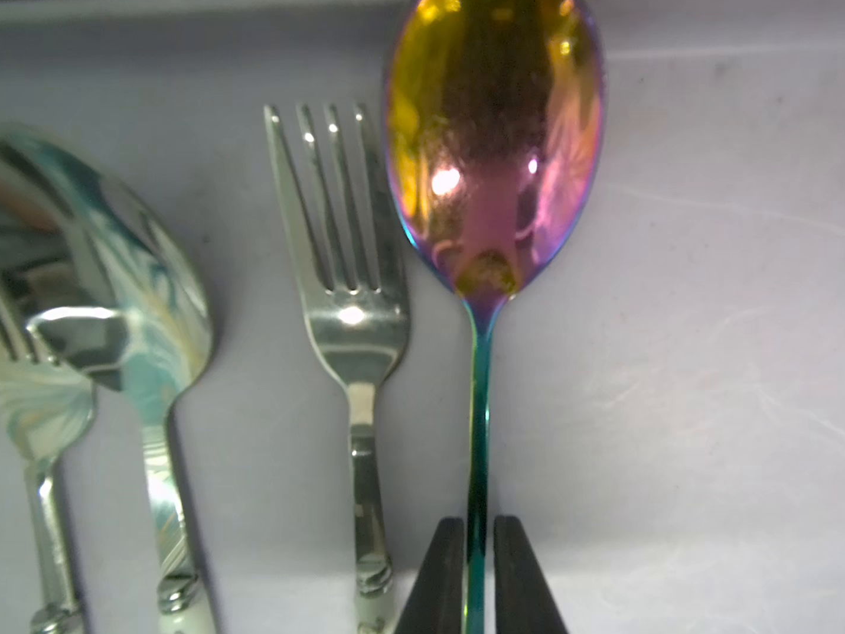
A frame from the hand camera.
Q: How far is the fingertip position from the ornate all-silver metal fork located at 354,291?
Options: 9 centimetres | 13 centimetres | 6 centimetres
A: 6 centimetres
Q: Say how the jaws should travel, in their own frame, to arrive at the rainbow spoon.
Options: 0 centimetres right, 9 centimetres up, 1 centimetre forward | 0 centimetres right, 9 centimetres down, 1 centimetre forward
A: 0 centimetres right, 9 centimetres up, 1 centimetre forward
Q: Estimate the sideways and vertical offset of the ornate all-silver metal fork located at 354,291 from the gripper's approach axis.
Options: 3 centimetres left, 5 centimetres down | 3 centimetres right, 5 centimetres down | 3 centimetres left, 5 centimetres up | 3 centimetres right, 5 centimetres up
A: 3 centimetres left, 5 centimetres up
